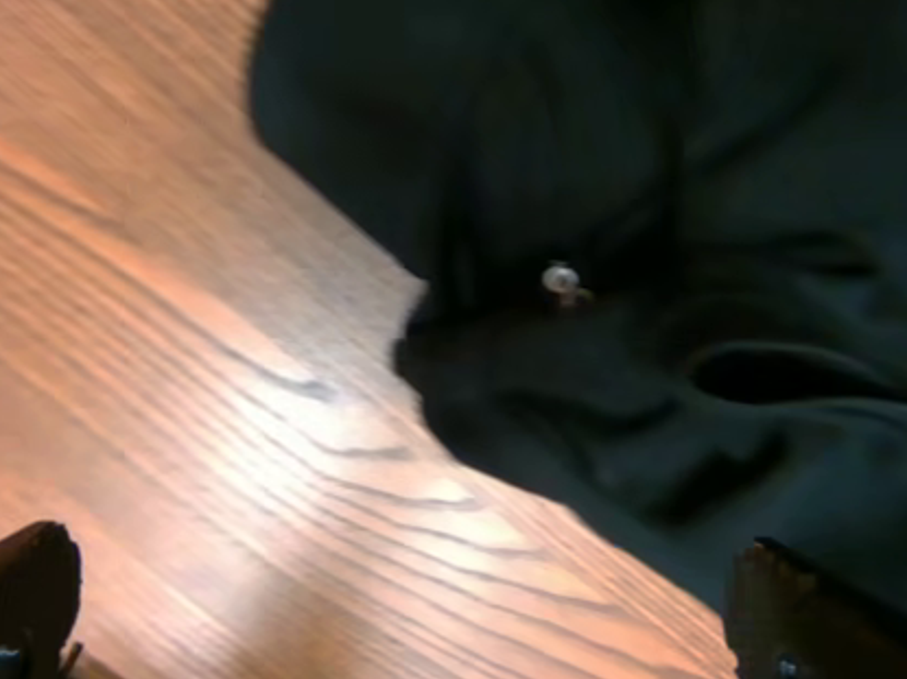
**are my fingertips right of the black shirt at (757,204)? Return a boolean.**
False

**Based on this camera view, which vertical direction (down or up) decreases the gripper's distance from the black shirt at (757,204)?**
Up.

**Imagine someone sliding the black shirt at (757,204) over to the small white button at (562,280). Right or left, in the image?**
Left.

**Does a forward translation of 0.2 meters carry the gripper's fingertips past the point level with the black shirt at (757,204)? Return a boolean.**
True

